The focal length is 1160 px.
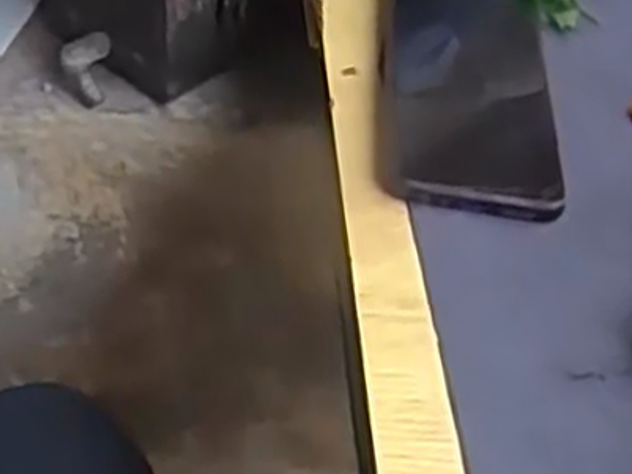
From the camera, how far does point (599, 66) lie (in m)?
0.59

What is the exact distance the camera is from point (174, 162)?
2.247 ft

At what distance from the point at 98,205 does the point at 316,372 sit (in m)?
0.21

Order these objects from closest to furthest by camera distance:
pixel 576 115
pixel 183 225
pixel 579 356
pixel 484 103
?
1. pixel 579 356
2. pixel 576 115
3. pixel 183 225
4. pixel 484 103

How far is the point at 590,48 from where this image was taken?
59.9 centimetres

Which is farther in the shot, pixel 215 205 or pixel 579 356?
pixel 215 205

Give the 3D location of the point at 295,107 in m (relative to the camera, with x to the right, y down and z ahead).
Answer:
(-0.012, -0.075, 0.663)

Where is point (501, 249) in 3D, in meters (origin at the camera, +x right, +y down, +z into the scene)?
(0.076, 0.005, 0.477)

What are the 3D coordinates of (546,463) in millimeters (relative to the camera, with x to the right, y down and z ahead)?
(78, 77, 403)

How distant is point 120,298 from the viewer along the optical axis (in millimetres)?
765

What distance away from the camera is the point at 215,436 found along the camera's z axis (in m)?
0.87

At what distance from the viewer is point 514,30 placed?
2.526 feet

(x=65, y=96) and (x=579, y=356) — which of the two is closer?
(x=579, y=356)

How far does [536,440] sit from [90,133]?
1.155ft

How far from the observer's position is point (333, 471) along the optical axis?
901 mm

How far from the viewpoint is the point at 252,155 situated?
677mm

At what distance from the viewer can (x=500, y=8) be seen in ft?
2.47

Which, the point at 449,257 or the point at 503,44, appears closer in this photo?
the point at 449,257

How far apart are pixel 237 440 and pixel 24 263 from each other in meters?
0.23

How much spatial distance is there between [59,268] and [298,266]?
154 mm

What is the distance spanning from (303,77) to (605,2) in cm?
17.1

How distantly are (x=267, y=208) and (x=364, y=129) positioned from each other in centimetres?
18.8

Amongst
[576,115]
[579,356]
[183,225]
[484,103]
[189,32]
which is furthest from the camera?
[484,103]
